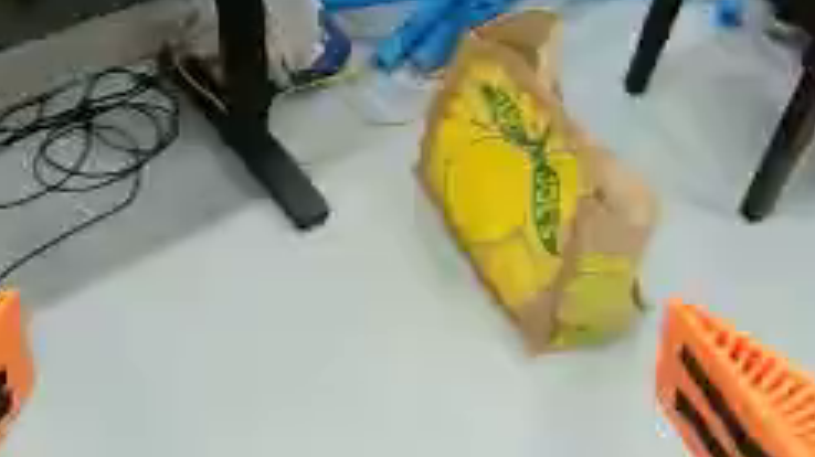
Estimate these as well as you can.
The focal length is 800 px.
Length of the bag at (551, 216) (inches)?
19.5 inches or so.
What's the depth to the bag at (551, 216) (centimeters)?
116.2 centimeters.
